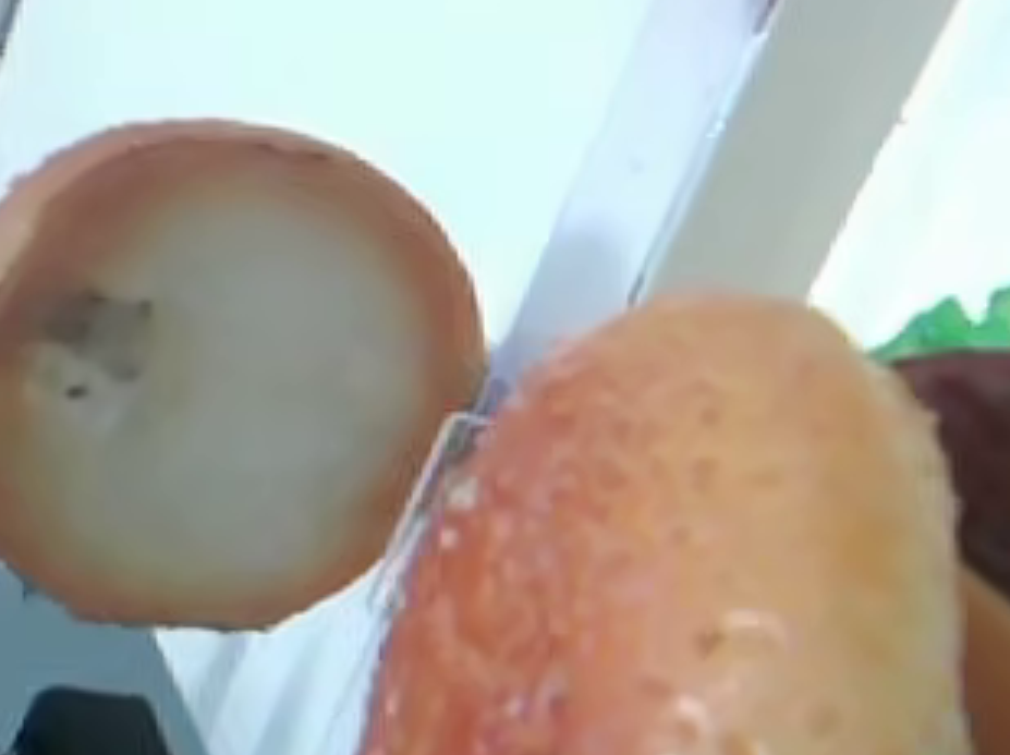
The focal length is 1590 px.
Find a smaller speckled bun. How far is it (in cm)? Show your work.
Position in the image: (201, 354)
Endpoints: (53, 596), (328, 144)
Apparent span = √((328 - 53)² + (596 - 144)²) = 529 px
Actual span ≈ 9.1 cm
Depth = focal length × actual span / apparent span = 1590 × 9.1 / 529 = 27.4 cm
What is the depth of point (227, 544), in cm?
28.8
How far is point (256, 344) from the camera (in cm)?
27.4
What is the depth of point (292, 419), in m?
0.284
